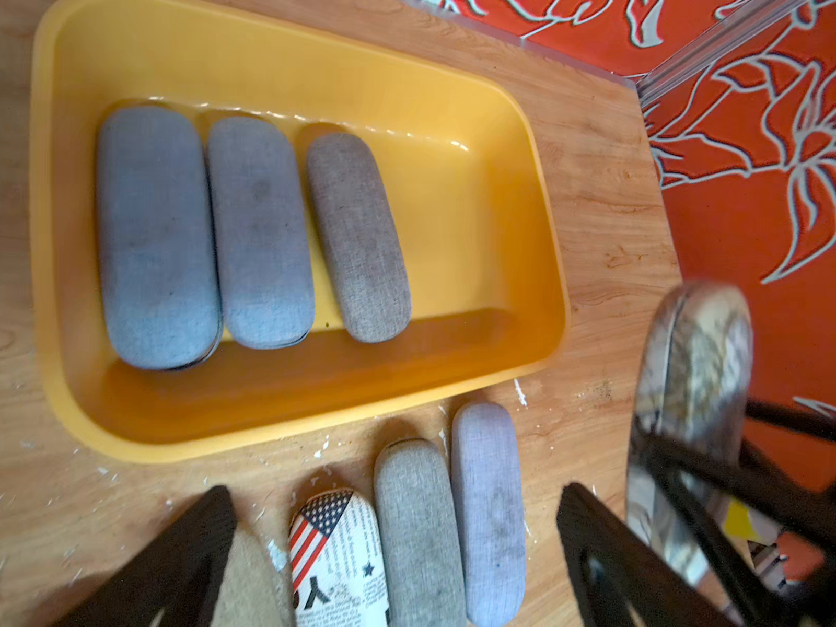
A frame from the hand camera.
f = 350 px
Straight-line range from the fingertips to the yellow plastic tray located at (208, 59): 281 millimetres.
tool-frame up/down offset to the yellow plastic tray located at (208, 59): 120 millimetres up.
